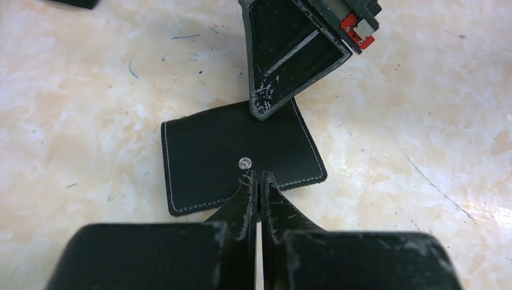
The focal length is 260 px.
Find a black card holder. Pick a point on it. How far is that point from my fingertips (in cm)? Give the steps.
Where the fingertips would meet: at (260, 179), depth ~ 14.9 cm
Black card holder: at (217, 136), depth ~ 19.2 cm
Forward = object depth - fingertip depth = 19.2 - 14.9 = 4.3 cm
Right of the fingertips ~ -3.1 cm
Down from the fingertips ~ -2.6 cm
Straight-line distance = sqrt(forward**2 + right**2 + down**2) = sqrt(4.3**2 + (-3.1)**2 + (-2.6)**2) = 5.9 cm
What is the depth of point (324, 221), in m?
0.19
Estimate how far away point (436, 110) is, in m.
0.23
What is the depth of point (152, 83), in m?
0.22
